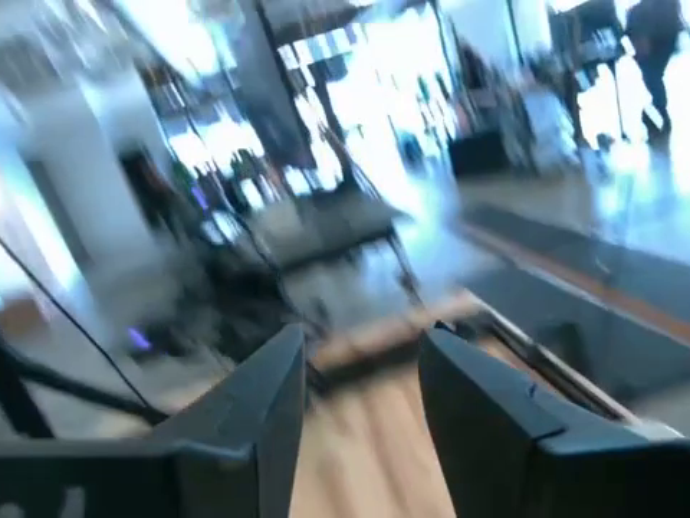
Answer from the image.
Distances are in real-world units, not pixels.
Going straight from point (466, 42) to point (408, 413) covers 4.24 meters.
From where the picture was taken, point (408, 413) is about 0.65 meters away.
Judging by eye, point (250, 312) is 0.54 meters from the camera.
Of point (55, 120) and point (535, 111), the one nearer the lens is point (55, 120).
